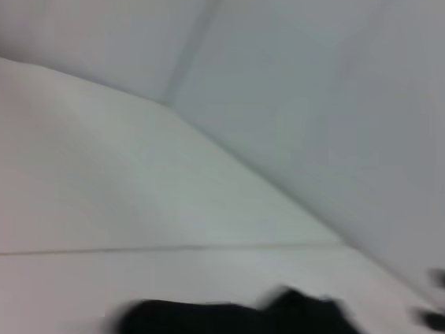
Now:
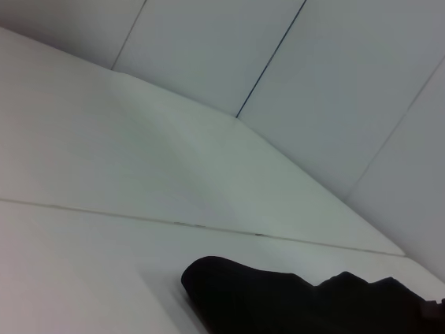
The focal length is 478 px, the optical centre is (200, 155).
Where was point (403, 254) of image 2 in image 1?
[343, 243]
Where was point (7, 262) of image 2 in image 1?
out of view
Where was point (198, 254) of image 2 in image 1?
[127, 288]
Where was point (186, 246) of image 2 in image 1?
[114, 281]
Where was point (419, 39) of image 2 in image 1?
[353, 27]
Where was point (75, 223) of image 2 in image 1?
out of view
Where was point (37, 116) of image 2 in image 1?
out of view
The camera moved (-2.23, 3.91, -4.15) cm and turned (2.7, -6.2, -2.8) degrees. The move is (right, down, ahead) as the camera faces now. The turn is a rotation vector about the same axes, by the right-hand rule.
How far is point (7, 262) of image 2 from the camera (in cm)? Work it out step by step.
In image 1: out of view, so can't triangulate
Depth ≈ 31.4 cm
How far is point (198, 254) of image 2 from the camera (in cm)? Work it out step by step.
In image 1: (127, 288)
Lens distortion: small
Corrected for the turn = (127, 288) rotated by (-2.7, 6.2, 2.8) degrees = (172, 308)
Parallax in y = 308 − 254 = 54 px
Pixels from centre = 308 − 155 = 153 px
Depth = (focal length × move down − pixels from centre × move ahead) / parallax = (478 × 3.91 − 153 × (-4.15)) / 54 = (1868.98 − (-634.95)) / 54 = 2503.93 / 54 = 46.4 cm
